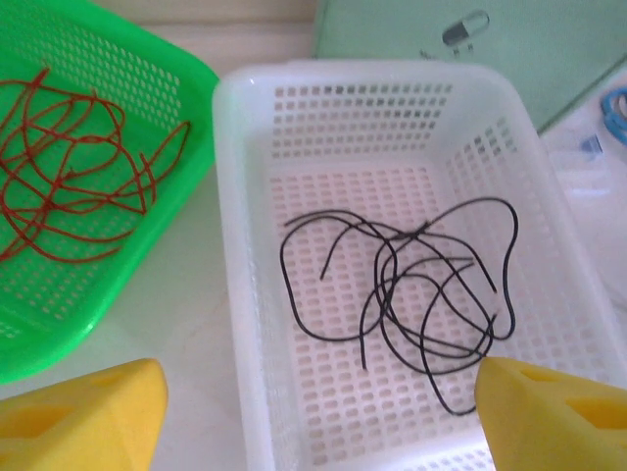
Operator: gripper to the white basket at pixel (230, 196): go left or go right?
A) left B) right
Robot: A
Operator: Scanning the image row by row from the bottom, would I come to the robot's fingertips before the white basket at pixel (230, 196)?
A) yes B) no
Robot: A
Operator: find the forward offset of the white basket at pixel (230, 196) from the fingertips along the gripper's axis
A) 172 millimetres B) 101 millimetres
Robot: A
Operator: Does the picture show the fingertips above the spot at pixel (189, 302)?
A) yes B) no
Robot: B
